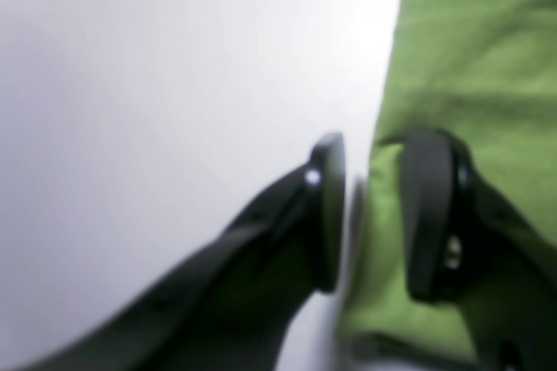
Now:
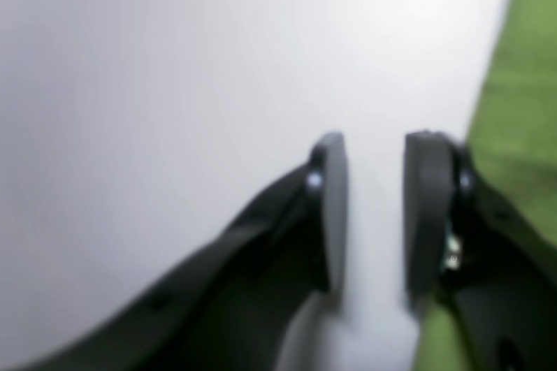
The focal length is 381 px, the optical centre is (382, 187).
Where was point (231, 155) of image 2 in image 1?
[144, 207]
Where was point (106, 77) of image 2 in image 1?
[34, 159]
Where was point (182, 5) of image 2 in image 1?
[91, 80]
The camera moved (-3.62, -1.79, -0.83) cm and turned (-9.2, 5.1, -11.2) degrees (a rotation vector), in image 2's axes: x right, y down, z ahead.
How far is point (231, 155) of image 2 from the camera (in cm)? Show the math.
Match in image 1: (144, 207)
Lens distortion: small
With the camera's turn undone = (144, 207) rotated by (9.2, -5.1, 11.2) degrees = (97, 91)
Parallax in x = 97 - 231 = -134 px
Pixels from centre = 97 - 382 = -285 px
Depth = (focal length * move right - pixels from centre * move ahead) / parallax = (381 * (-3.62) - (-285) * (-0.83)) / (-134) = (-1379.22 - 236.55) / (-134) = -1615.77 / (-134) = 12.1 cm
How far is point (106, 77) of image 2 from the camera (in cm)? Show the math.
Match in image 1: (34, 159)
Lens distortion: small
With the camera's turn undone = (34, 159) rotated by (9.2, -5.1, 11.2) degrees = (-30, 10)
Parallax in x = -30 - 106 = -136 px
Pixels from centre = -30 - 382 = -412 px
Depth = (focal length * move right - pixels from centre * move ahead) / parallax = (381 * (-3.62) - (-412) * (-0.83)) / (-136) = (-1379.22 - 341.96) / (-136) = -1721.18 / (-136) = 12.7 cm
